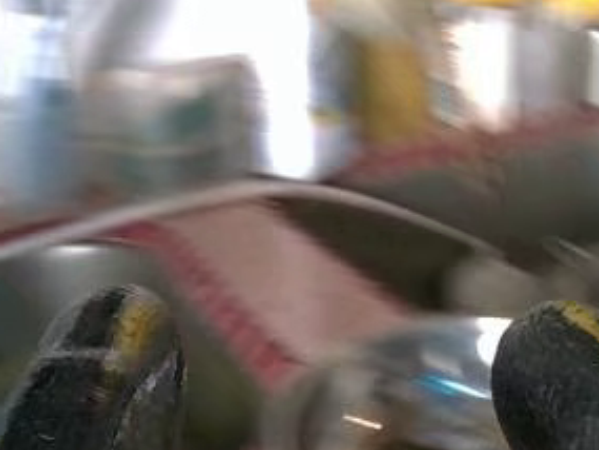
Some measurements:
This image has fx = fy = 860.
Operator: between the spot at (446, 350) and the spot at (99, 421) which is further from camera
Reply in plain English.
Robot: the spot at (446, 350)
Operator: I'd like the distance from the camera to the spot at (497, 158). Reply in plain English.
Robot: Close to 697 mm.
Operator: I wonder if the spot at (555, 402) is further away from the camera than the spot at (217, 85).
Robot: no
